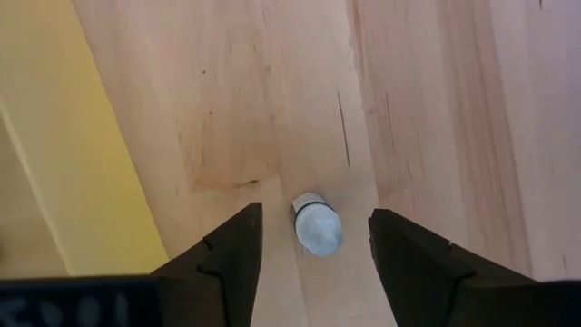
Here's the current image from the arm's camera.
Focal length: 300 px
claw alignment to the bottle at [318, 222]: Left 0.1 cm, down 0.2 cm
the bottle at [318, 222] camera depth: 11.1 cm
